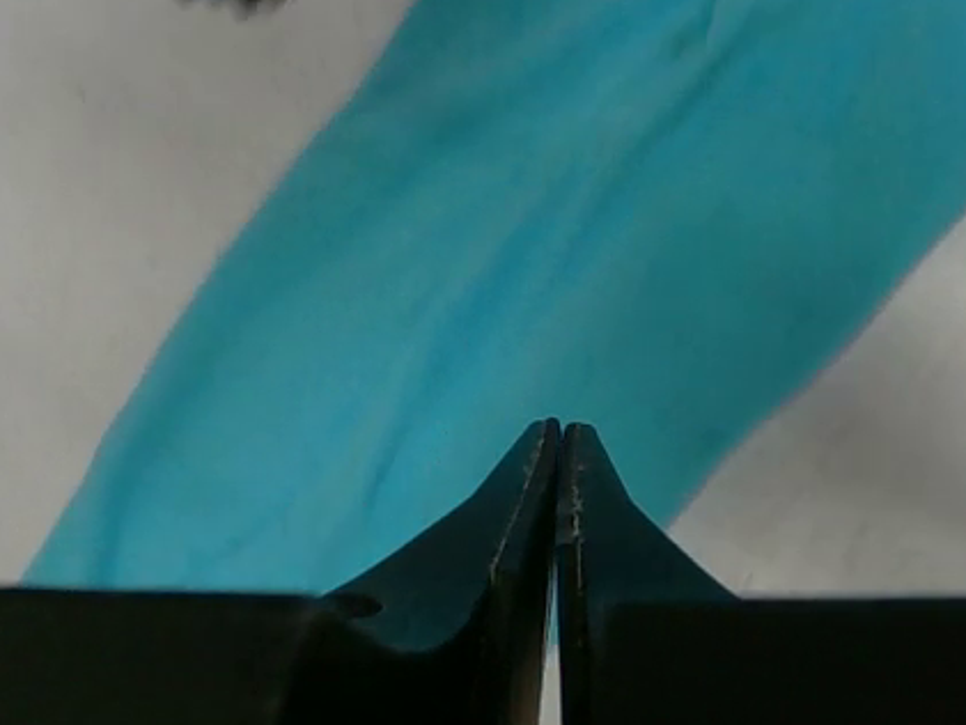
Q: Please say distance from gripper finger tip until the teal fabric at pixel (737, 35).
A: It measures 6.3 in.
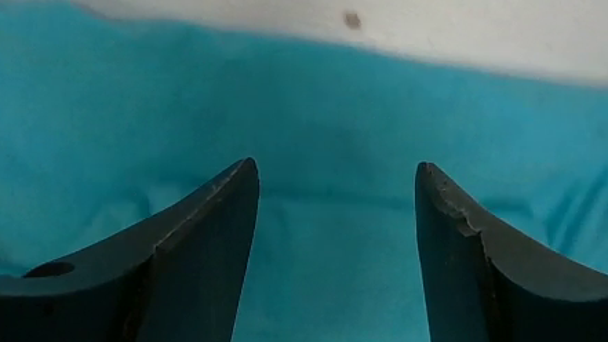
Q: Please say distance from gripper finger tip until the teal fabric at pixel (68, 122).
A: It measures 3.6 in.
